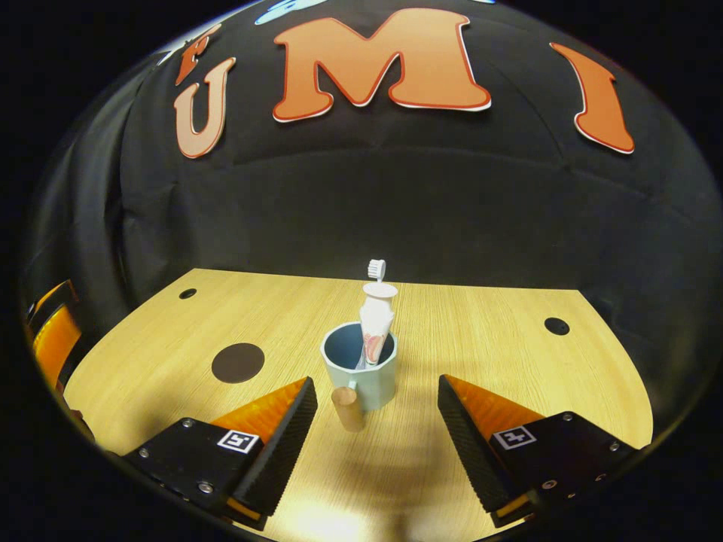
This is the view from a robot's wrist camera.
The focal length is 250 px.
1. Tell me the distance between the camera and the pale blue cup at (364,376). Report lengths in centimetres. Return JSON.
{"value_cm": 18.8}
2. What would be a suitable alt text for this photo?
A two-fingered gripper faces a pale blue cup holding a toothbrush and a tube on a light wooden table, with large orange letters on a black backdrop behind.
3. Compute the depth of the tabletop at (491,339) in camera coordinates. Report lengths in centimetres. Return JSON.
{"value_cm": 31.9}
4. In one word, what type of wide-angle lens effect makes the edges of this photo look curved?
Fisheye
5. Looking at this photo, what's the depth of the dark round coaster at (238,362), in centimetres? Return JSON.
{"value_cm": 30.9}
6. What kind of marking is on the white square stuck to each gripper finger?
A black-and-white fiducial-style marker
